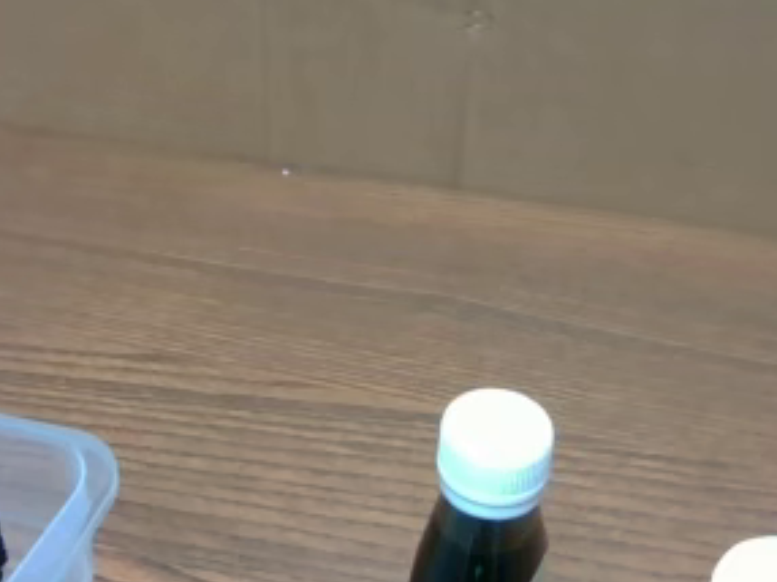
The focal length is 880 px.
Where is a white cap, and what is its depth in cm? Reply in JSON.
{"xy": [495, 433], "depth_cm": 17.6}
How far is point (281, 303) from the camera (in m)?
0.495
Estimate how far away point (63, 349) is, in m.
0.443
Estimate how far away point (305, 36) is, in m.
0.630
